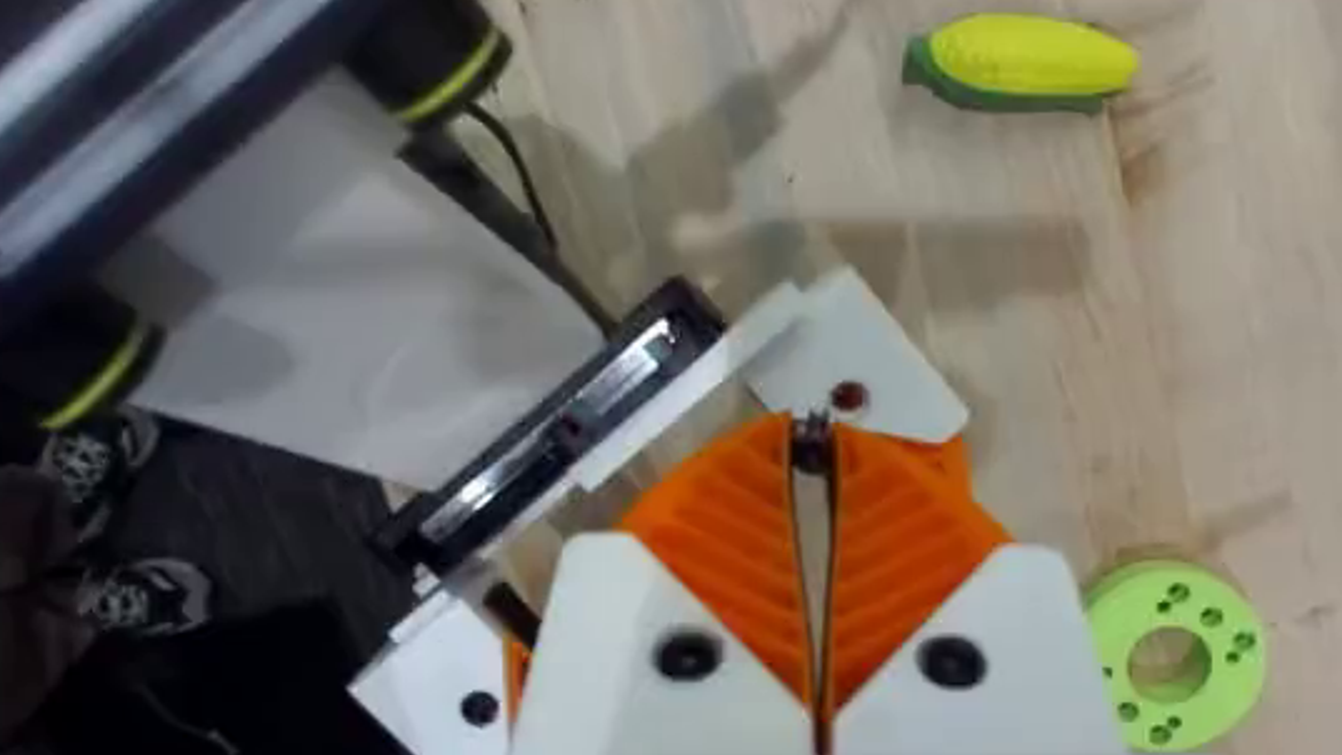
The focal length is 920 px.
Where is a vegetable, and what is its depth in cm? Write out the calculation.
Pixel: (1020, 58)
Endpoints: (903, 60), (1138, 65)
Size in pixels = √((1138 − 903)² + (65 − 60)²) = 235 px
Physical size ≈ 9.4 cm
Distance = focal length × physical size ÷ size in pixels = 920 × 9.4 ÷ 235 = 36.8 cm
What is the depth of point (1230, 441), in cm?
41.2
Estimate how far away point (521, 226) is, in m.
0.237
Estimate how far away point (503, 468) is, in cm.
22.0
